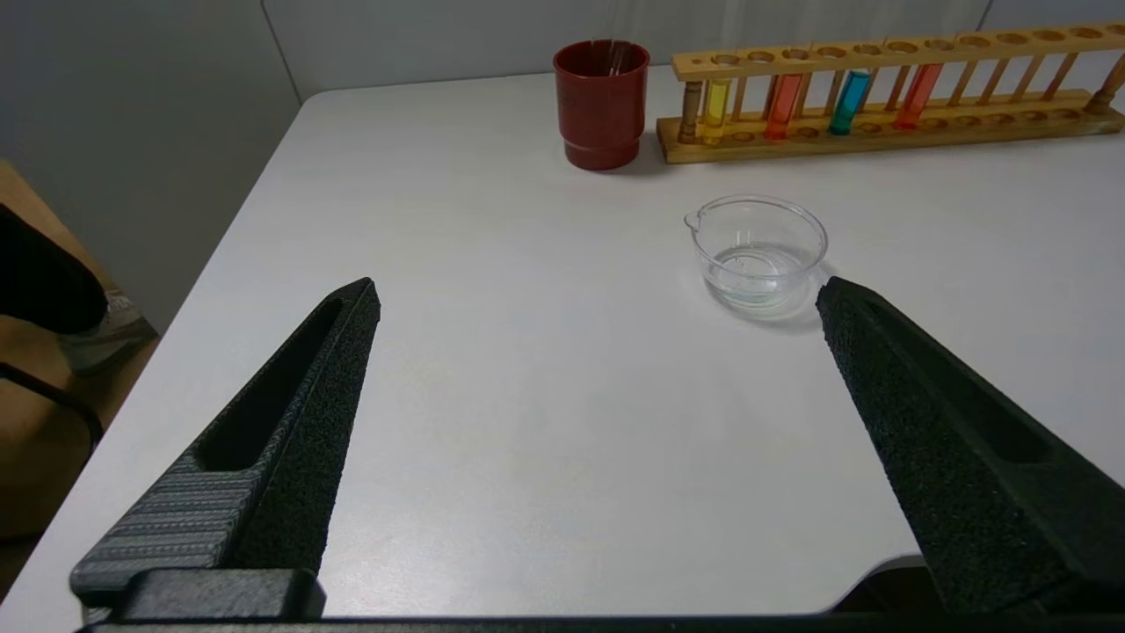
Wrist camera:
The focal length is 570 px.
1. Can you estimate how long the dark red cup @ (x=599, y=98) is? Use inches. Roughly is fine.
5 inches
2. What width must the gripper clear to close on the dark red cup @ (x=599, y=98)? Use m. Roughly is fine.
0.07 metres
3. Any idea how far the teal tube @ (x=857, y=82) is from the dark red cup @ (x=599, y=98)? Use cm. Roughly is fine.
22 centimetres
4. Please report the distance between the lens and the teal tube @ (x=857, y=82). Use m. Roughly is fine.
0.47 metres
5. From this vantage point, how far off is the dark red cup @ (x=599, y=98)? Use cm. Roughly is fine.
46 centimetres
